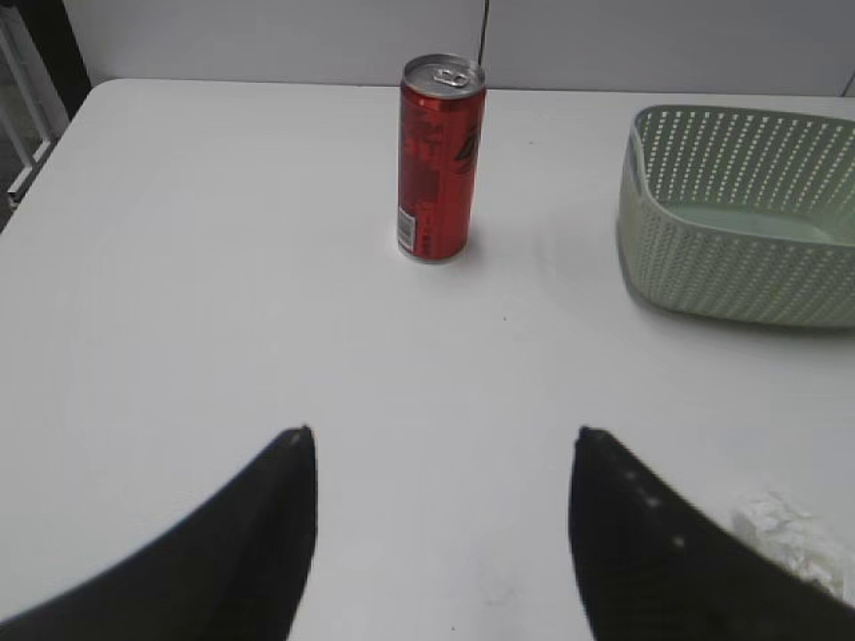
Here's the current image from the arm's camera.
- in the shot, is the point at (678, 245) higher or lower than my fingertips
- Higher
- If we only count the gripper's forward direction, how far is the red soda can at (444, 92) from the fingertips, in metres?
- 0.334 m
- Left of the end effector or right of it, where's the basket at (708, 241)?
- Right
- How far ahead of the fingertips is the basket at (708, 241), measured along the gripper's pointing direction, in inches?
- 12.0 in
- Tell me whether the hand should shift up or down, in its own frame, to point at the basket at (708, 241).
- Down
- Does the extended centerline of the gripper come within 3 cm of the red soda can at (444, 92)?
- No
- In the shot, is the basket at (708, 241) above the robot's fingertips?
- Yes
